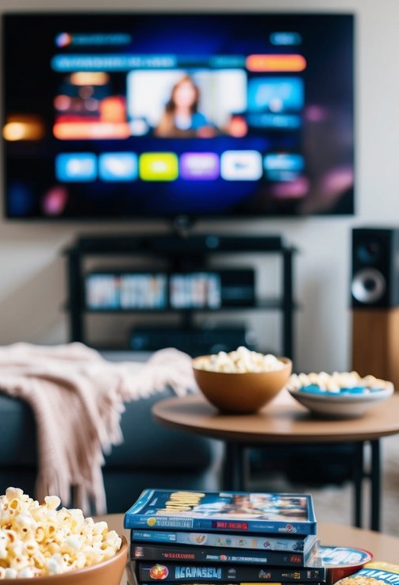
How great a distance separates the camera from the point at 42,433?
2457mm

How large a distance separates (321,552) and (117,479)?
4.67ft

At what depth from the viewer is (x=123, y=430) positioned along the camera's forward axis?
251cm

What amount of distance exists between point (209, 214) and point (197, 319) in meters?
0.55

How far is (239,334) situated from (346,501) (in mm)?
1495

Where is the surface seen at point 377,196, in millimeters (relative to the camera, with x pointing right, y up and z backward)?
(894, 485, -4964)

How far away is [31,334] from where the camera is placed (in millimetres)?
4943

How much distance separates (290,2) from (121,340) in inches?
73.7

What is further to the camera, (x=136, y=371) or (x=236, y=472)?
(x=136, y=371)

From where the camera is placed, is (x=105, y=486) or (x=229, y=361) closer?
(x=229, y=361)

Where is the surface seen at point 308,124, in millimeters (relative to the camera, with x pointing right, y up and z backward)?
(529, 812, -4768)

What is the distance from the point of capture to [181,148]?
186 inches

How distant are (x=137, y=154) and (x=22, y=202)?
61 centimetres

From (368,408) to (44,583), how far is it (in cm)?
135

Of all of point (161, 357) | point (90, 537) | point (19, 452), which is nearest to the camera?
point (90, 537)

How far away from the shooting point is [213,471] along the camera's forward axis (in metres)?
2.57

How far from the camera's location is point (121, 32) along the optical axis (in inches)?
184

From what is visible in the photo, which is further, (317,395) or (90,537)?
(317,395)

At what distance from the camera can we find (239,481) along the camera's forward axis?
218 centimetres

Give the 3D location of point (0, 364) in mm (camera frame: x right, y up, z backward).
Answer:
(-586, -211, -2863)

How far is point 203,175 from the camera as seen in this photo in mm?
4754

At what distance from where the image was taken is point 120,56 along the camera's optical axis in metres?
4.68

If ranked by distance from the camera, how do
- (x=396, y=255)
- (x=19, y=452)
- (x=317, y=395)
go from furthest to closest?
1. (x=396, y=255)
2. (x=19, y=452)
3. (x=317, y=395)
